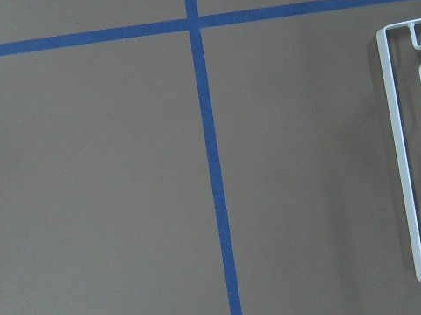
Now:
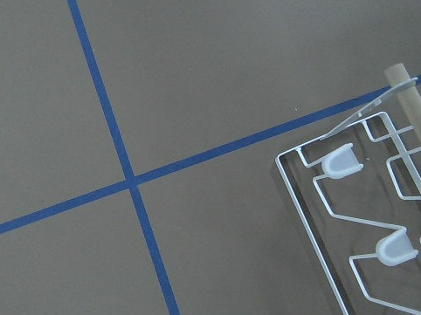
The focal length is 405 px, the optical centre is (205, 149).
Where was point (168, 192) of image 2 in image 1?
[236, 45]
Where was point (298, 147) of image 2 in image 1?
[410, 23]
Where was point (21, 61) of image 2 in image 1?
out of view
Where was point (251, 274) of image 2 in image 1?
[315, 162]
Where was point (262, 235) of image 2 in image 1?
[339, 120]
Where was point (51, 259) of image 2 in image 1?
[80, 97]
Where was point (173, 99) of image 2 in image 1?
out of view
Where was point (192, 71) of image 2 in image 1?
out of view
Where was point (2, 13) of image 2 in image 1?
out of view
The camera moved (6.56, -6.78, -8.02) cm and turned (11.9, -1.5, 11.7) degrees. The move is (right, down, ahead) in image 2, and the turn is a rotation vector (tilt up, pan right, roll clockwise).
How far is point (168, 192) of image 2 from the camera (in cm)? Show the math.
Match in image 1: (236, 45)
Lens distortion: small
With the camera's turn undone = (236, 45) rotated by (-11.9, 1.5, -11.7) degrees = (233, 126)
Parallax in y = 126 - 192 = -66 px
Pixels from centre = 126 - 149 = -23 px
Depth = (focal length * move down - pixels from centre * move ahead) / parallax = (405 * (-6.78) - (-23) * (-8.02)) / (-66) = (-2745.9 - 184.46) / (-66) = -2930.36 / (-66) = 44.4 cm
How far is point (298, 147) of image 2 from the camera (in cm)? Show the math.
Match in image 1: (410, 23)
Lens distortion: small
With the camera's turn undone = (410, 23) rotated by (-11.9, 1.5, -11.7) degrees = (392, 71)
Parallax in x = 392 - 298 = 94 px
Pixels from centre = 392 - 205 = 187 px
Depth = (focal length * move right - pixels from centre * move ahead) / parallax = (405 * 6.56 - 187 * (-8.02)) / 94 = (2656.8 - (-1499.74)) / 94 = 4156.54 / 94 = 44.2 cm
